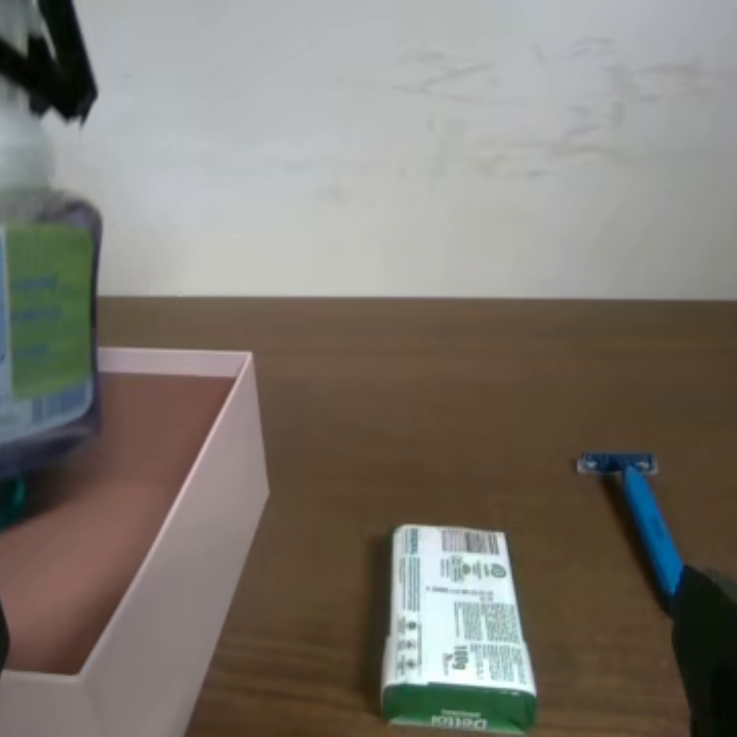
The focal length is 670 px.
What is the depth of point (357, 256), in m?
0.616
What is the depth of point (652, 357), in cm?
50.5
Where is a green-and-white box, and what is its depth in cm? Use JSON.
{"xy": [457, 666], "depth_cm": 24.7}
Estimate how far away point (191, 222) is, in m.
0.619
